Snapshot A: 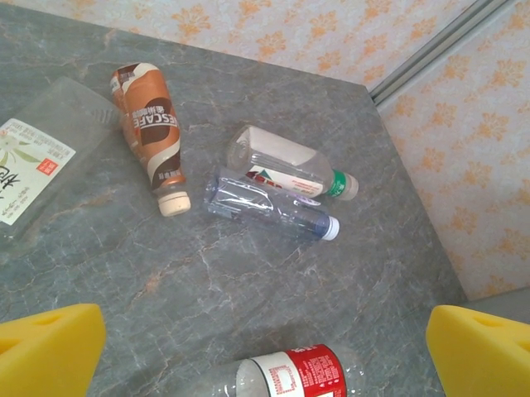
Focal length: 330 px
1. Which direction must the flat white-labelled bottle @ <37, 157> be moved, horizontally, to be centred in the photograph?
Right
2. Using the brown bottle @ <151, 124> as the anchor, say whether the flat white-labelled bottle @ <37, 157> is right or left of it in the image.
Left
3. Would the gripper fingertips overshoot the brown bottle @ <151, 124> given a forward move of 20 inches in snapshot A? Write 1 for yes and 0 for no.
1
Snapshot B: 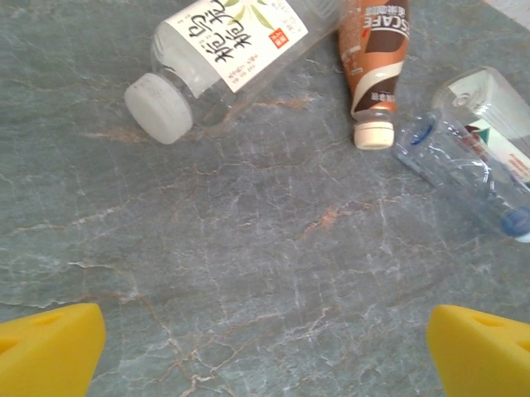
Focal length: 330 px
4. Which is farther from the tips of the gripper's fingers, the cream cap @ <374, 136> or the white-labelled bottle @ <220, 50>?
The cream cap
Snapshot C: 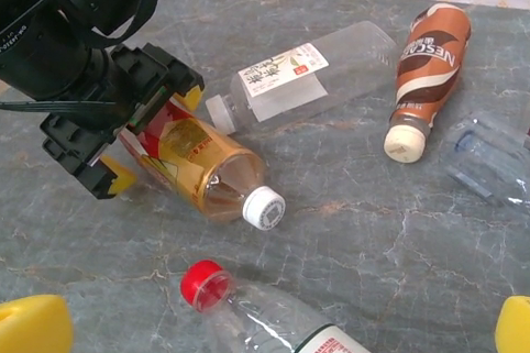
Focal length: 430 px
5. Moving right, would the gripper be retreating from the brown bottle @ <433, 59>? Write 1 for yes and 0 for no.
0
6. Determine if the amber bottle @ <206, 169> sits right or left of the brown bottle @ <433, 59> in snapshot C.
Left
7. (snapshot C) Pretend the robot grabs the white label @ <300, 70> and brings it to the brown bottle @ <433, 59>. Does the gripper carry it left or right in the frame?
Right
